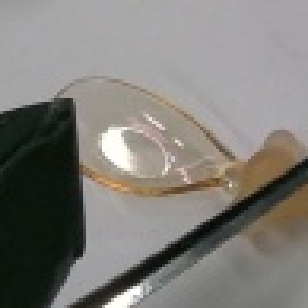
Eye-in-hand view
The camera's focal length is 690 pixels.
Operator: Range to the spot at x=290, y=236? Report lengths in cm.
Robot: Close to 15.2 centimeters.
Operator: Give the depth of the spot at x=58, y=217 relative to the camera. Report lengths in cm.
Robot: It's about 8.2 centimeters away.
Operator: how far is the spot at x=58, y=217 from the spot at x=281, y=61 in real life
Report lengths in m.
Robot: Roughly 0.115 meters in a straight line.
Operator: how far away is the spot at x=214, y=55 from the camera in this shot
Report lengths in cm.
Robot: I'd estimate 19.3 centimeters.
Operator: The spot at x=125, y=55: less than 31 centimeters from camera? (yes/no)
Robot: yes
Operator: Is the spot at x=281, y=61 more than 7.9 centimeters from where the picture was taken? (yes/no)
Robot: yes
